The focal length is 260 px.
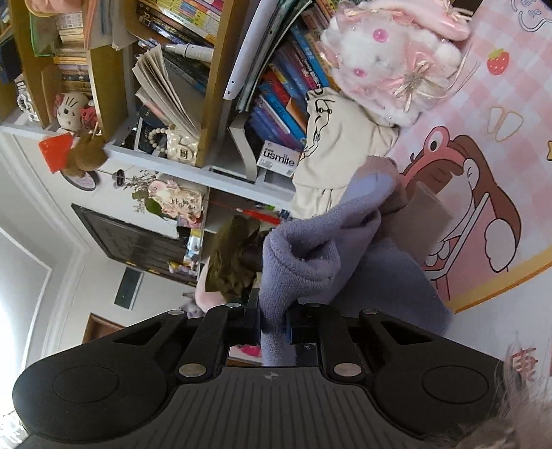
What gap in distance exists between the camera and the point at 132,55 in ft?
1.59

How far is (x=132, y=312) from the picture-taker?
2.41m

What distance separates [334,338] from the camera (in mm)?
71

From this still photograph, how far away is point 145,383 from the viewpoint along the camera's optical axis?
4.6cm

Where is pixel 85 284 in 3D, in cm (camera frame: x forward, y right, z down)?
(229.3, -207.7, 64.3)

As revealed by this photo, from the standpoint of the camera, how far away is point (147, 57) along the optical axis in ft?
1.19

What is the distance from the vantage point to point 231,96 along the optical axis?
0.43 metres

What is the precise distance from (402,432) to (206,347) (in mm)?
53

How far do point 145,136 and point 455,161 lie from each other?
661 mm

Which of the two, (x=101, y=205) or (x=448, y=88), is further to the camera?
(x=101, y=205)

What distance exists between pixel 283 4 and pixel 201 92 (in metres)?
0.31

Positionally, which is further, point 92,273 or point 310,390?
point 92,273

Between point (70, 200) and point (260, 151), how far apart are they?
1816 millimetres

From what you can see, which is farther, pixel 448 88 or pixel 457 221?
pixel 448 88

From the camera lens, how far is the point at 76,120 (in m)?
0.53

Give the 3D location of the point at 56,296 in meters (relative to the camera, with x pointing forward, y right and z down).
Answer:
(1.964, -2.283, 0.733)

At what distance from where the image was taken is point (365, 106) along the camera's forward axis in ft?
1.19

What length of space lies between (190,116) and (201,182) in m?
0.22

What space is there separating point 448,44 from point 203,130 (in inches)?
19.38

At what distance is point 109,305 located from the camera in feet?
7.64

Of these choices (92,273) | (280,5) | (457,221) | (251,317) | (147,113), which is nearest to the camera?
(251,317)

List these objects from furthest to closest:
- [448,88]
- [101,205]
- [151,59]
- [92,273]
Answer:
[92,273]
[101,205]
[151,59]
[448,88]

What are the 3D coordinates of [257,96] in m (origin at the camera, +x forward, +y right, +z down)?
(0.526, -0.038, -0.278)
